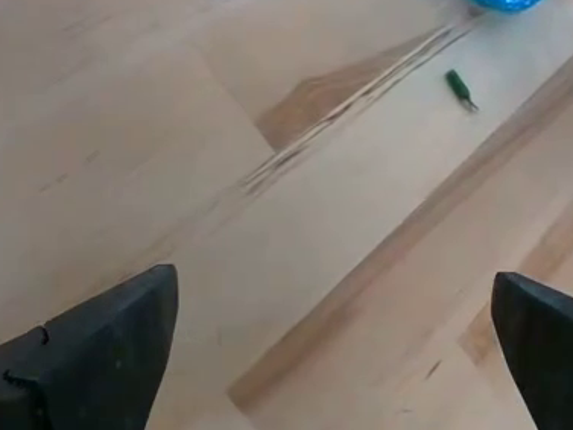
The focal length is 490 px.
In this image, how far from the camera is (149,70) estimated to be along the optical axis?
0.142m

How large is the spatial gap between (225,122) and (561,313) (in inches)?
4.04

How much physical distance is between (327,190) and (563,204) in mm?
105

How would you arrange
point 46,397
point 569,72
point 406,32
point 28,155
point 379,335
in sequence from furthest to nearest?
point 569,72
point 406,32
point 379,335
point 28,155
point 46,397

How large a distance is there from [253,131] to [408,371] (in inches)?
3.59

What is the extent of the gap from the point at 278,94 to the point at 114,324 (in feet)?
0.324

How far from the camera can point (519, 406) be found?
17.2 cm

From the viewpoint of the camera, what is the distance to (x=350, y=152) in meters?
0.162

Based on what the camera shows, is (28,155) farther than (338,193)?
No

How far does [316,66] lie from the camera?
0.534ft

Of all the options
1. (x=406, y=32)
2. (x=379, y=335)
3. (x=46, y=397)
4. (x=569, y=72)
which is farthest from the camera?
(x=569, y=72)

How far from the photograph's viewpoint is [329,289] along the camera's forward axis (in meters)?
0.152

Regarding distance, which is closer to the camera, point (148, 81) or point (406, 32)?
point (148, 81)

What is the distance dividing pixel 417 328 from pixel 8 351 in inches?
4.94

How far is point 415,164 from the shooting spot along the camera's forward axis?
0.562 ft

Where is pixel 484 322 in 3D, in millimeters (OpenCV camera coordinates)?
(70, 38, 172)

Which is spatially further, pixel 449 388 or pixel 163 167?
pixel 449 388

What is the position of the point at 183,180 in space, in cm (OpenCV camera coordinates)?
(-2.9, -1.0, 14.1)

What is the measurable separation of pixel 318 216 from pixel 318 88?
43 mm

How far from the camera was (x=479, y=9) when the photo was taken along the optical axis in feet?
0.638

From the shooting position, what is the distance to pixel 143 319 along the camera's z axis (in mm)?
88

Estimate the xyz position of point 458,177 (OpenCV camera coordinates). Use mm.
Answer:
(63, -14, 177)

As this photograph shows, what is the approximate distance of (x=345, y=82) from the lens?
16.6cm
